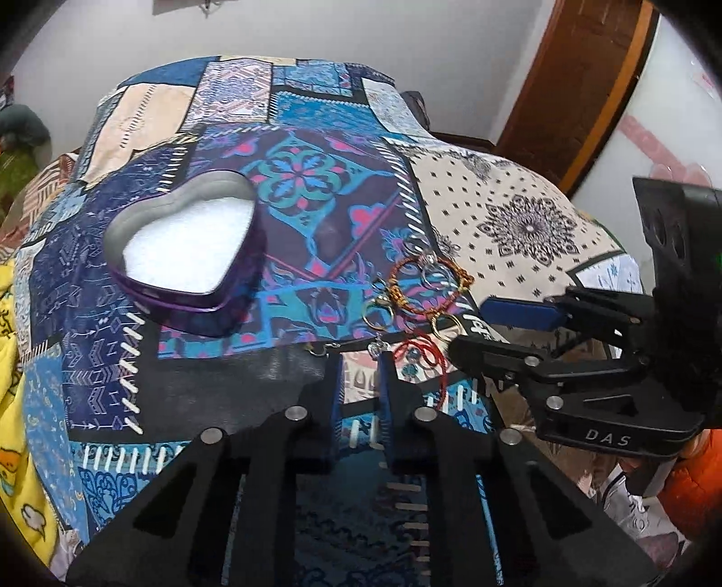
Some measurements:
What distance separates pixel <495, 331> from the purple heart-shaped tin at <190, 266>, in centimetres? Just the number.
18.9

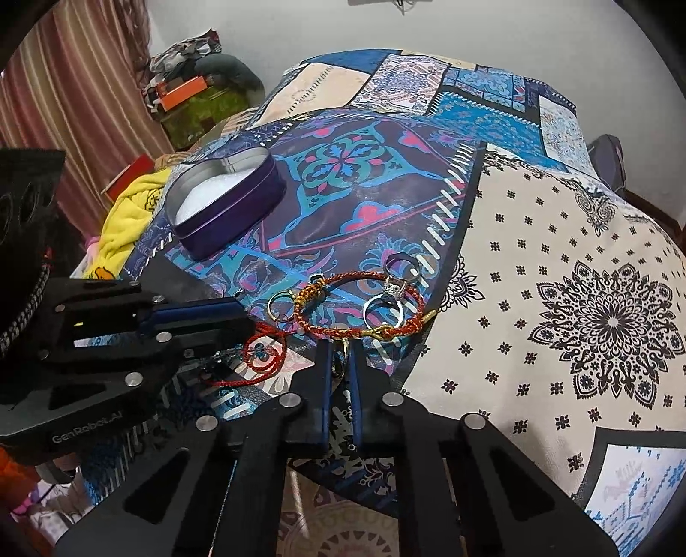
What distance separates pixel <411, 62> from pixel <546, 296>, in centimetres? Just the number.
67.4

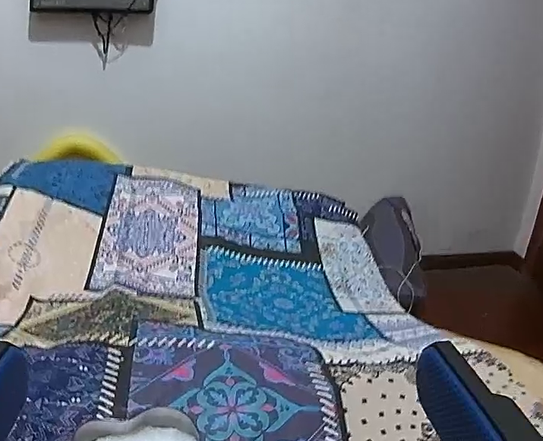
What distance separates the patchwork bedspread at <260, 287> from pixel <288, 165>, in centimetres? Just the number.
102.0

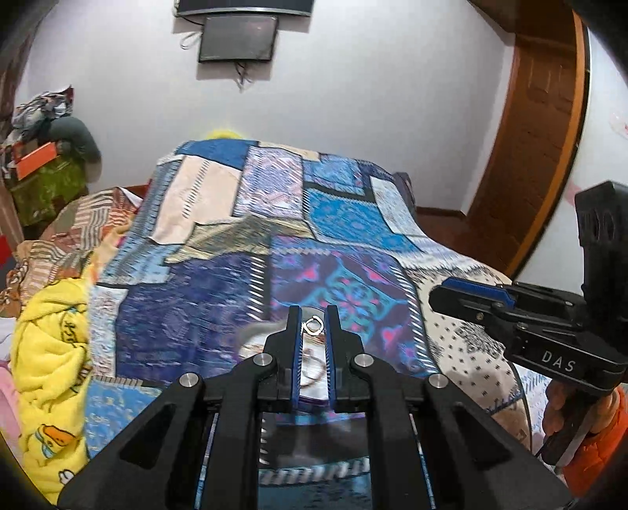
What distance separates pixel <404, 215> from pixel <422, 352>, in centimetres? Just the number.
52.2

